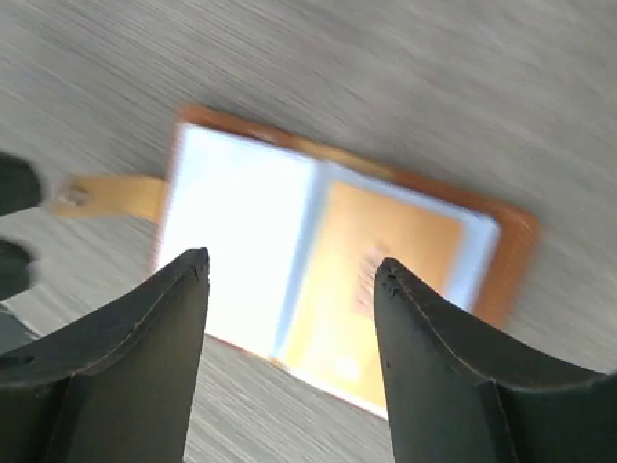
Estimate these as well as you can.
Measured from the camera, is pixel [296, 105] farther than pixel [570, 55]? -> yes
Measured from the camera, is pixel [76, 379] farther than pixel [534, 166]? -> no
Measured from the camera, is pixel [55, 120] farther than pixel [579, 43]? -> yes
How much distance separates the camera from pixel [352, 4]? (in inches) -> 8.3 inches
